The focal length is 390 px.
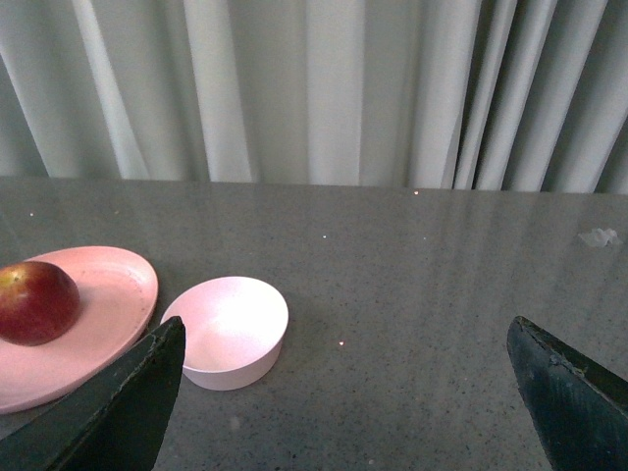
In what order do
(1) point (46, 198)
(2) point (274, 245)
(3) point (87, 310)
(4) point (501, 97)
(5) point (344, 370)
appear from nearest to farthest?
(5) point (344, 370)
(3) point (87, 310)
(2) point (274, 245)
(4) point (501, 97)
(1) point (46, 198)

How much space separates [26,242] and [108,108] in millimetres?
258

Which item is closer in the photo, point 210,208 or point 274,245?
point 274,245

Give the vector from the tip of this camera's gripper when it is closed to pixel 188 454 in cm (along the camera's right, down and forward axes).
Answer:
(-10.7, 14.8, 20.7)

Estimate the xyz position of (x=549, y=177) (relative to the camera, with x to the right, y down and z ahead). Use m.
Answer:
(0.422, -0.113, 0.694)

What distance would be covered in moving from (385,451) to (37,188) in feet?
2.41

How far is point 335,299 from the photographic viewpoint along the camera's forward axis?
456 mm

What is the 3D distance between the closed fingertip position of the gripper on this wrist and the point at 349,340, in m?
0.32

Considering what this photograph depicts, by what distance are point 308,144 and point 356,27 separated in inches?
7.99

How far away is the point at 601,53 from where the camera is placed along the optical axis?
558 millimetres

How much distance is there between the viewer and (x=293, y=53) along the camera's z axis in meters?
0.61

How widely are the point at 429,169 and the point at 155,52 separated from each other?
1.611 ft

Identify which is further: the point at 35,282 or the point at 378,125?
the point at 378,125

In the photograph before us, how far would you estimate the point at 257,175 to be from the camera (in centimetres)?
73.5

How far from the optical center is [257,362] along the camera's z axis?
33.7 centimetres

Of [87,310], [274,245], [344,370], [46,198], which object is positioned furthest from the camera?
[46,198]

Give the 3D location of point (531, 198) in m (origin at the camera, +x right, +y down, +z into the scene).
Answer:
(0.375, -0.072, 0.671)

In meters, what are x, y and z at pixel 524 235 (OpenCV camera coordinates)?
(0.311, -0.008, 0.575)

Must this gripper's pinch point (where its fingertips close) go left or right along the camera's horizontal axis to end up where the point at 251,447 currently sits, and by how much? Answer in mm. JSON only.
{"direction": "left", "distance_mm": 58}

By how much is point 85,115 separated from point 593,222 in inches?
34.79

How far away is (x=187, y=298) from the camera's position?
0.40 meters

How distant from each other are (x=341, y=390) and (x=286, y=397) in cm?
5.1

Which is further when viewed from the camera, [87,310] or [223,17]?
[223,17]

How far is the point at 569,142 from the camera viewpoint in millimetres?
643

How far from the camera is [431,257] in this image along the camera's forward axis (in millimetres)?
527

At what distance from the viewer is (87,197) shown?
67.5 centimetres

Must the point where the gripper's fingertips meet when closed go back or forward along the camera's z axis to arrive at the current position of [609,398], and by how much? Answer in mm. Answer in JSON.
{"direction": "back", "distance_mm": 30}
